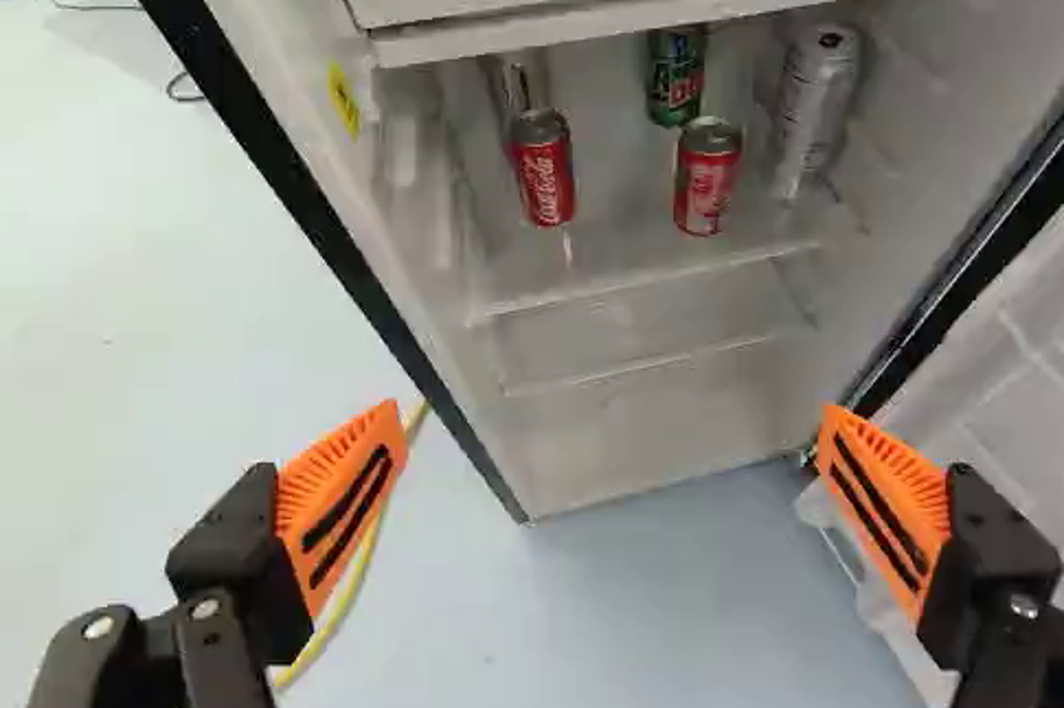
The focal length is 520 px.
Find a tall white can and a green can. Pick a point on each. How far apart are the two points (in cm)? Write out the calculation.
Tall white can: at (817, 106), depth ≈ 46.4 cm
Green can: at (676, 80), depth ≈ 58.1 cm
Offset in the image plane ≈ 13.3 cm
Depth offset = 58.1 - 46.4 = 11.7 cm
Total distance = √(offset in the image plane² + depth offset²) = √(13.3² + 11.7²) = 17.7 cm
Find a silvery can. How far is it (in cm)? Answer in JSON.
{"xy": [518, 84], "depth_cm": 51.0}
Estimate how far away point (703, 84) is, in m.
0.60
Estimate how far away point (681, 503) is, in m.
0.76
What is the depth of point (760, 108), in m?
0.65
